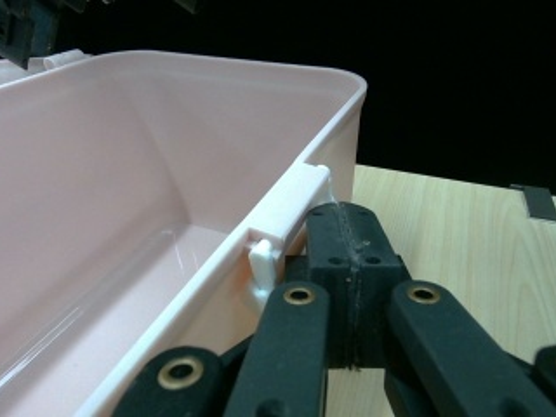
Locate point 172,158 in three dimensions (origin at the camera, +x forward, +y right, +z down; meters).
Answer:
(0.268, -0.072, -0.034)

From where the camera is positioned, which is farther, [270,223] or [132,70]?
[132,70]

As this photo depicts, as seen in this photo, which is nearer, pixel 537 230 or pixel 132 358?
pixel 132 358

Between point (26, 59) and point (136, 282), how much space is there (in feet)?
0.528

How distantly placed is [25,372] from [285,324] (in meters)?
0.208

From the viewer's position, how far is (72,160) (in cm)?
22.0

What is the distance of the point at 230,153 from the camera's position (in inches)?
9.61

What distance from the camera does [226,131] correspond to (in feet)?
0.773

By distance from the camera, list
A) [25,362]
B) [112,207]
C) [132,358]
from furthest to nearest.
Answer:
[112,207]
[25,362]
[132,358]

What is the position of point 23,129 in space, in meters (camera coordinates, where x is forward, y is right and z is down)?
(0.195, -0.125, -0.039)

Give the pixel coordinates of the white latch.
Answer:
(291, 209)

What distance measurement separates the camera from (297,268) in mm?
86

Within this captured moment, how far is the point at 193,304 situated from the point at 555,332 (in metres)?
0.222

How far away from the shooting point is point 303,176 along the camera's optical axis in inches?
3.93

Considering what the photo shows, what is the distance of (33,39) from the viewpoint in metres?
0.249

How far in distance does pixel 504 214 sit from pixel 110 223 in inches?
11.46

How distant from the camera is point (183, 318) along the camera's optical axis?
71mm

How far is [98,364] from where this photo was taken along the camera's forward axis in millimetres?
207
